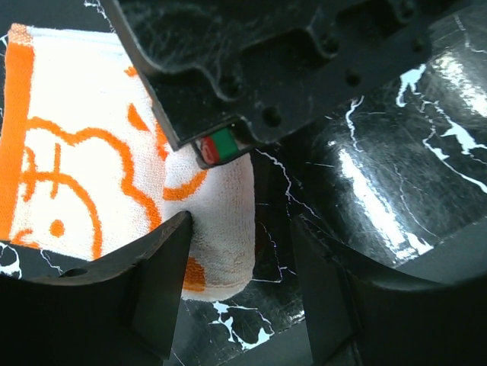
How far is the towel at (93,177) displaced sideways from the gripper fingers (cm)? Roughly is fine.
left: 9
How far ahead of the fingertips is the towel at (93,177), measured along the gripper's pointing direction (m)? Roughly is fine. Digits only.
0.03
